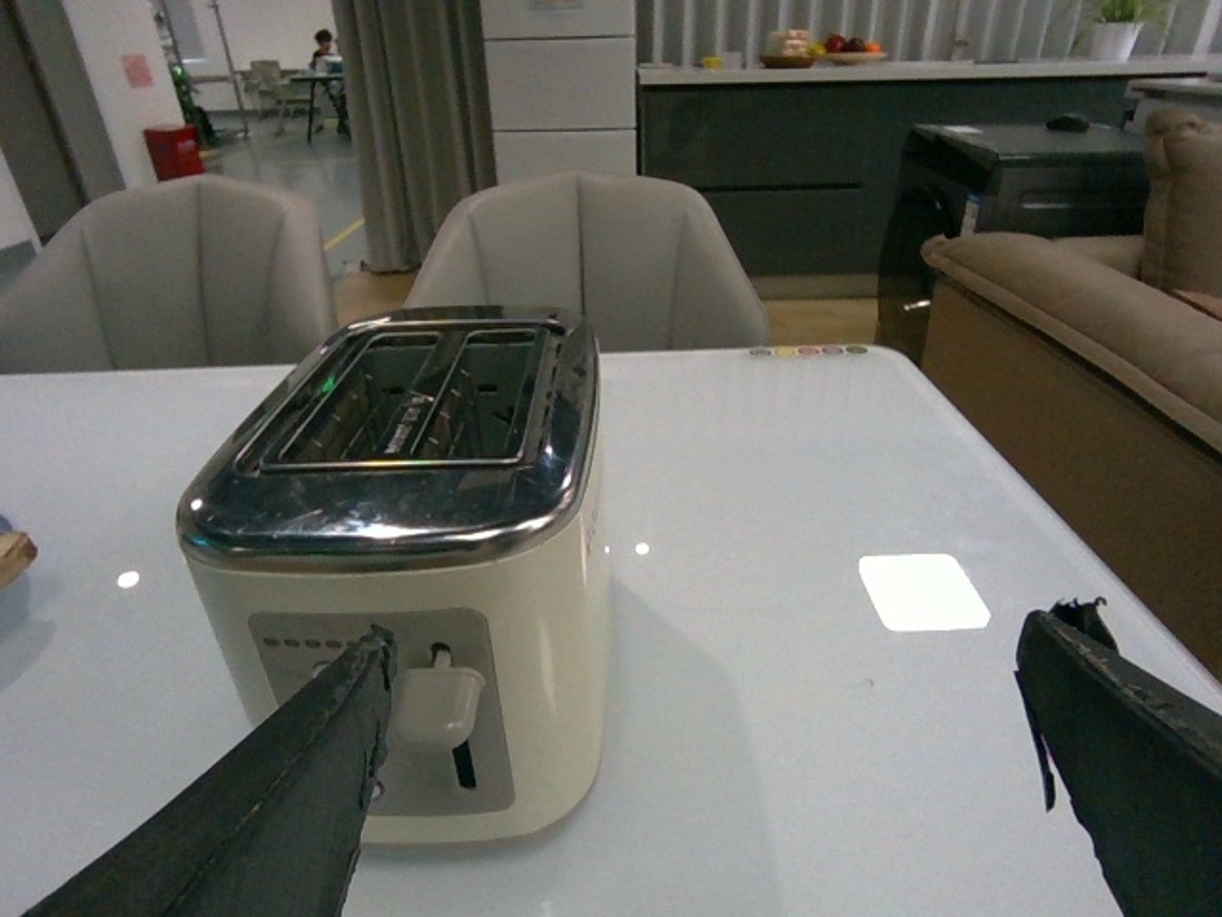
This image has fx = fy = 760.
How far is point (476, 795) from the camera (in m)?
0.302
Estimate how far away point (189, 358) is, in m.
1.075
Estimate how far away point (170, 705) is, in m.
0.435
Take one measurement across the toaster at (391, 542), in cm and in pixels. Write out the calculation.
Real span ≈ 27.1 cm
Edge pixels: (382, 317), (405, 846)
Span in pixels = √((405 − 382)² + (846 − 317)²) = 529 px
